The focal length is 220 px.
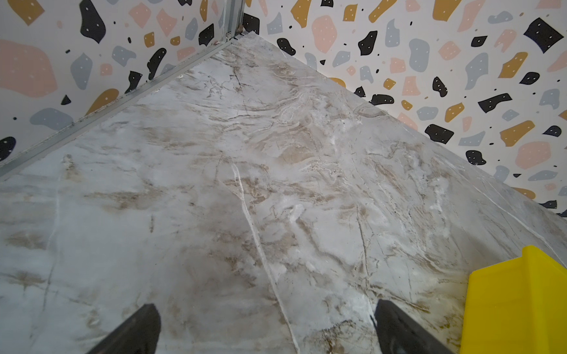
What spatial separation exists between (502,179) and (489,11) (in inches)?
13.51

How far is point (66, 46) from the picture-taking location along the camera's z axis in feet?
0.80

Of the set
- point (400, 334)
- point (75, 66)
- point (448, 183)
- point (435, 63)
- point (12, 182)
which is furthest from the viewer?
point (435, 63)

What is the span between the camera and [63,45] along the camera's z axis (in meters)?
0.24

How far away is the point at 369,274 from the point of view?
0.835ft

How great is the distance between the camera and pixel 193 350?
0.519 feet

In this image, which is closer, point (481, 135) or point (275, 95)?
point (275, 95)

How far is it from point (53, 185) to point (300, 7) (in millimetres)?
501

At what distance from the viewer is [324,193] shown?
0.30 metres

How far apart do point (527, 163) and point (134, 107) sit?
75.1 centimetres

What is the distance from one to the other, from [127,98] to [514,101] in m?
0.69

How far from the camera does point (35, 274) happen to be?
0.15m

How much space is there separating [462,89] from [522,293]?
0.38 metres

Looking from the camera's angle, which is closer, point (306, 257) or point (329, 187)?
point (306, 257)

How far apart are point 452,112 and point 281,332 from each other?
54.0cm

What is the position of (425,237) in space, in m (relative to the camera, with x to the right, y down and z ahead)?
(0.202, 0.083, 0.324)

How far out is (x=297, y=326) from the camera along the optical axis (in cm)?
19.5

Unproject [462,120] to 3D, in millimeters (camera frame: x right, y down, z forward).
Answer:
(379, -110, 503)

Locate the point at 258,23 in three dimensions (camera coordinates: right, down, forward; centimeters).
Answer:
(-5.9, -32.4, 51.8)

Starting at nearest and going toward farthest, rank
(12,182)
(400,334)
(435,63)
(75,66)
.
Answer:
(400,334)
(12,182)
(75,66)
(435,63)

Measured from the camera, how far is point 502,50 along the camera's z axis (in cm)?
42.1

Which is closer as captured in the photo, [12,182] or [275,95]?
[12,182]

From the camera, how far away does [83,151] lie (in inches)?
8.56
